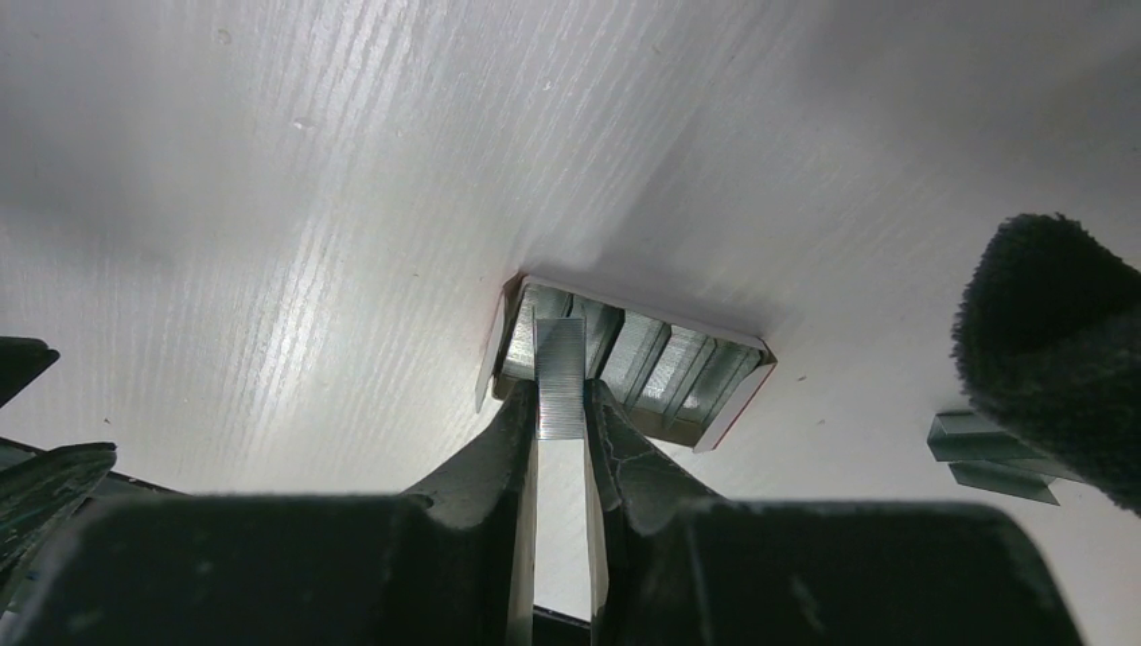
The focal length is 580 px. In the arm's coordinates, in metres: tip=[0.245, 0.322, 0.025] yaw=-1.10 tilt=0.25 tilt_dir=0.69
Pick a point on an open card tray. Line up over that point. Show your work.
Open card tray: pixel (674, 376)
Where the gripper would land: (561, 390)
Offset right in the image ≈ 0.031 m
Offset up in the image ≈ -0.008 m, ignoring height (the point only appears above the landing spot because of the viewpoint)
Image right, in the arm's axes = (cos(yaw), sin(yaw)) = (cos(-1.10), sin(-1.10)) = (0.454, -0.891)
Image up, in the arm's axes = (-sin(yaw), cos(yaw)) = (0.891, 0.454)
Move = offset right × image right + offset up × image up = 0.031 × (0.454, -0.891) + (-0.008) × (0.891, 0.454) = (0.007, -0.031) m
New position = tip + move = (0.245, 0.322) + (0.007, -0.031) = (0.252, 0.291) m
Length of the move = √(0.007² + (-0.031)²) = 0.032 m
Lined up to begin with (within 0.02 m)? 0.032 ≥ 0.02, so no
